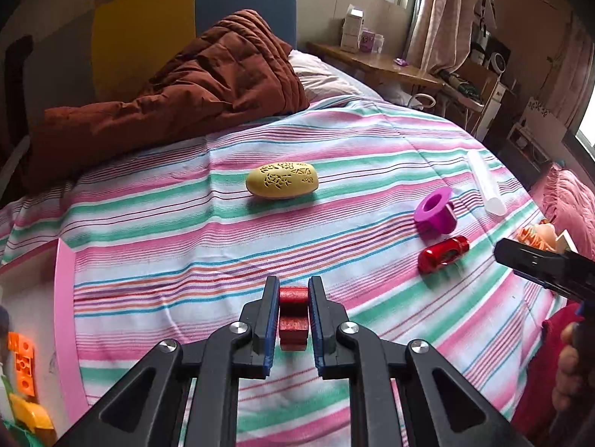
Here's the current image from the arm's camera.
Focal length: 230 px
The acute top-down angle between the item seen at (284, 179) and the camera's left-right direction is 13°.
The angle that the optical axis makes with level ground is 51°.
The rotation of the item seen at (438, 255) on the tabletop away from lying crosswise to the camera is 15°.
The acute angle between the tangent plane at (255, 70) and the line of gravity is 60°.
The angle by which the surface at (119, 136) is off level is 87°.
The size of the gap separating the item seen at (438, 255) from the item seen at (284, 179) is 12.3 cm.
